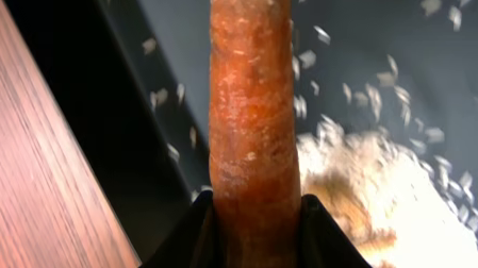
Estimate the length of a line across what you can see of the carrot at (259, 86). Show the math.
True span: about 2.0 cm
Edge pixels: (210, 89), (292, 85)
Apparent span = sqrt((292 - 210)^2 + (89 - 85)^2) = 82 px
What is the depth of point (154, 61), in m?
0.161
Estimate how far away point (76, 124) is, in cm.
13.5
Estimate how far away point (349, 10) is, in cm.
14.4
